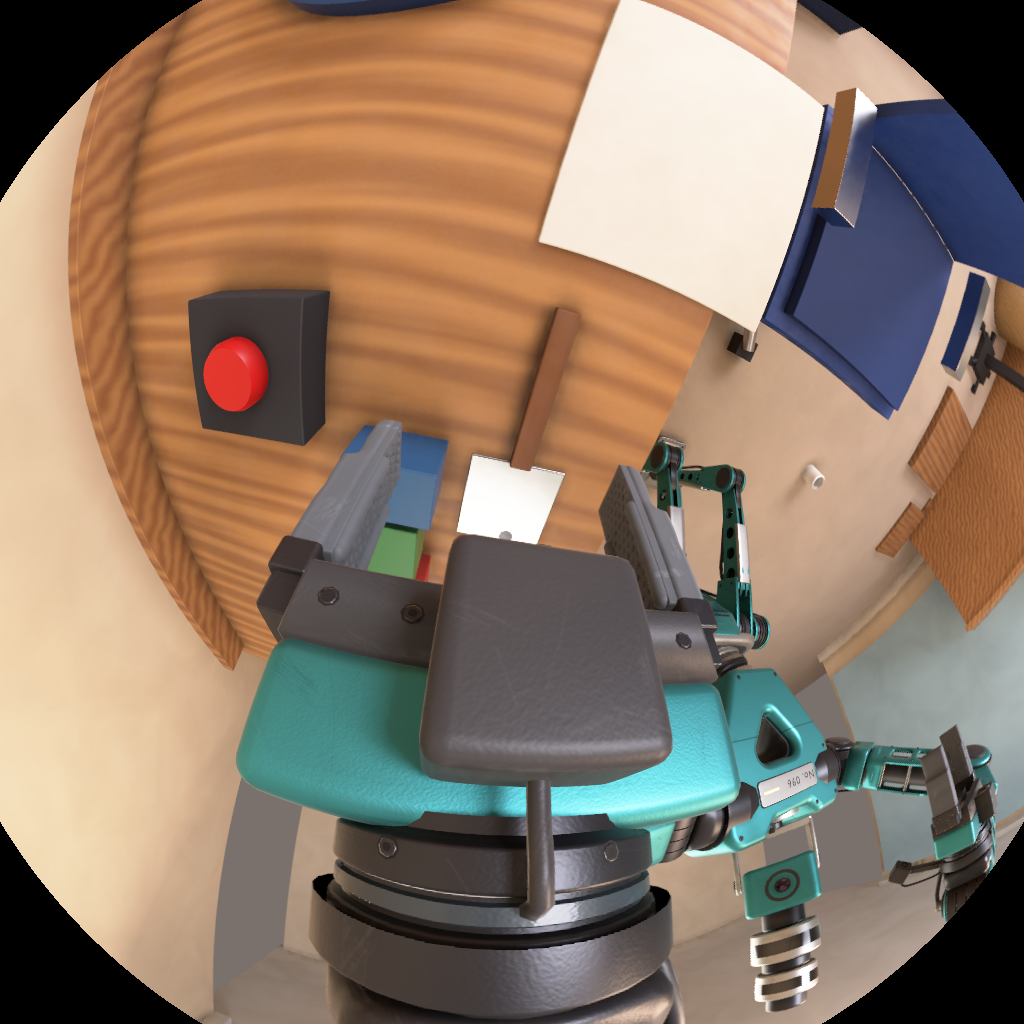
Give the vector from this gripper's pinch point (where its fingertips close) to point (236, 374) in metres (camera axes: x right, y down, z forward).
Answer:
(-0.230, -0.097, 0.070)

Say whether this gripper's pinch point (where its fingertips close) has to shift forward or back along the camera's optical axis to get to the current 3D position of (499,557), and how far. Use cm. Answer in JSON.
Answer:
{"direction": "back", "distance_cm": 10.3}

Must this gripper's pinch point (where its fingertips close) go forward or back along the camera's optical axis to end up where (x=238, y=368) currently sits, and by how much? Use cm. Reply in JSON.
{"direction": "forward", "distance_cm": 6.7}

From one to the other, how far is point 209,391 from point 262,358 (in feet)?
0.211

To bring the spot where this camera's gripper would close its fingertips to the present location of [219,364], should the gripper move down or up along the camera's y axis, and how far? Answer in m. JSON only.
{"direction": "up", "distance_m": 0.107}

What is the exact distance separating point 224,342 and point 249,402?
0.060 meters

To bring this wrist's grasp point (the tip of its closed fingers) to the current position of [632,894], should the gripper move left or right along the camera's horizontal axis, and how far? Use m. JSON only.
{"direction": "right", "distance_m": 0.021}

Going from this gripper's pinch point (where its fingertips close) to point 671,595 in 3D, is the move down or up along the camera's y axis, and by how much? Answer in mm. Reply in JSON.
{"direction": "down", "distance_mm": 44}

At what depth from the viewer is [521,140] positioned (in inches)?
6.86

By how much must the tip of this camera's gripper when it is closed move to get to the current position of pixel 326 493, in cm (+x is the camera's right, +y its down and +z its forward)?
(-5.5, 1.4, -5.7)

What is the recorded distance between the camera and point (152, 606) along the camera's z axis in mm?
636

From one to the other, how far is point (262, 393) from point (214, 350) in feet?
0.207

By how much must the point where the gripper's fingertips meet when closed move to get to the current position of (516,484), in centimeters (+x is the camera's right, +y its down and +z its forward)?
(0.7, -1.0, 22.4)

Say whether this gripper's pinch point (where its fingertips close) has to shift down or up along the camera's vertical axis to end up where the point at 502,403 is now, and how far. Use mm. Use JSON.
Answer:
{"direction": "up", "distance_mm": 82}

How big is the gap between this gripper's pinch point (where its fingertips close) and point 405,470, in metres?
0.167

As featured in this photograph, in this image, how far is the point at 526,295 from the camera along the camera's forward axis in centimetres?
26.3

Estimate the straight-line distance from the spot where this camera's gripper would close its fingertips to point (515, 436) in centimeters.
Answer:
20.0

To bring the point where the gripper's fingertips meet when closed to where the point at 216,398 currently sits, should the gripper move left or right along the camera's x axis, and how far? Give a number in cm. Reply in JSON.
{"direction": "left", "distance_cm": 26.5}

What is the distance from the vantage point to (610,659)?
4.4 centimetres

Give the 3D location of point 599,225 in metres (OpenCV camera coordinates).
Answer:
(0.070, -0.228, 0.218)
